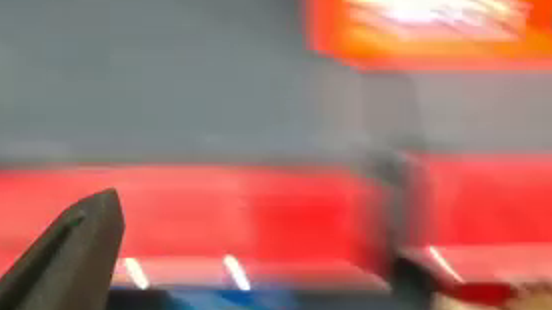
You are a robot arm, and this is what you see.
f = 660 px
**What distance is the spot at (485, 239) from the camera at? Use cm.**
~22.1 cm

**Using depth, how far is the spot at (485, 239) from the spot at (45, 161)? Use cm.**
~15.0 cm

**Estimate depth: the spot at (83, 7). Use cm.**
~29.0 cm

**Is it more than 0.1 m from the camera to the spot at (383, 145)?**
yes

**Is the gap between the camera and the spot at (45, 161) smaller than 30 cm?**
yes

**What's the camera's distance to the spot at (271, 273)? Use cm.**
~23.0 cm

